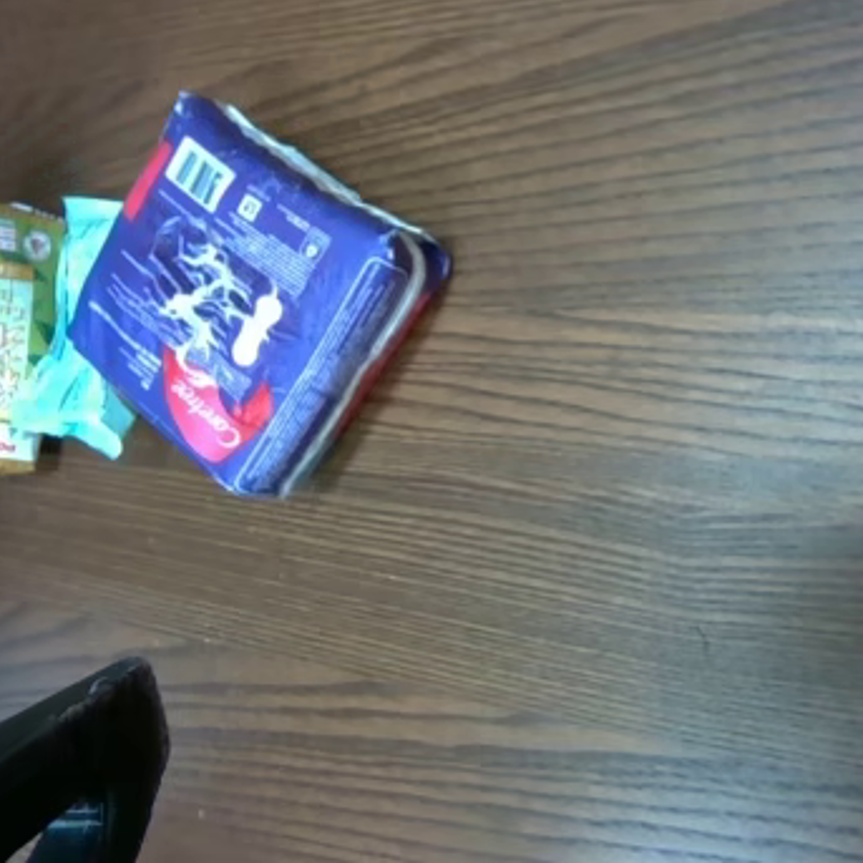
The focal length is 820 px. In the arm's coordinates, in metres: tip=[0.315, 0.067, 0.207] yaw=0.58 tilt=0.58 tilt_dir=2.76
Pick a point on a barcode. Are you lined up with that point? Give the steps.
Barcode: pixel (194, 172)
Where the gripper would land: (765, 523)
Gap right in the image ≈ -0.217 m
Gap up in the image ≈ 0.137 m
Image right, in the arm's axes = (cos(yaw), sin(yaw)) = (cos(0.58), sin(0.58)) = (0.836, 0.548)
Image up, in the arm's axes = (-sin(yaw), cos(yaw)) = (-0.548, 0.836)
Move = gap right × image right + gap up × image up = -0.217 × (0.836, 0.548) + 0.137 × (-0.548, 0.836) = (-0.256, -0.004) m
New position = tip + move = (0.315, 0.067) + (-0.256, -0.004) = (0.059, 0.063) m
Distance to move = √((-0.256)² + (-0.004)²) = 0.256 m
Lined up (within 0.02 m)? 0.256 ≥ 0.02, so no
